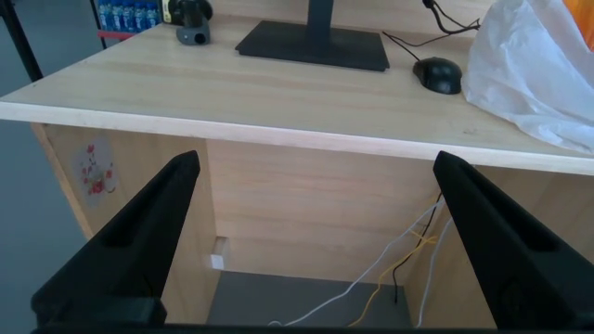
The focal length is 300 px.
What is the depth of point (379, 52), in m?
0.46
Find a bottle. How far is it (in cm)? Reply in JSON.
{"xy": [136, 14], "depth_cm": 122.2}
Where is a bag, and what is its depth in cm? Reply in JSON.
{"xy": [529, 75], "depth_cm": 30.8}
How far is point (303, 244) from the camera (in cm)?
103.9
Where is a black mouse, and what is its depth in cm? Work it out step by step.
Location: (438, 72)
Opposite edges: (414, 74), (461, 77)
Span in pixels = √((461 - 414)² + (77 - 74)²) = 47 px
Actual span ≈ 5.8 cm
Distance from the camera = focal length · actual span / span in pixels = 300 · 5.8 / 47 = 37.0 cm
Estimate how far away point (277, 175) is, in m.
0.86
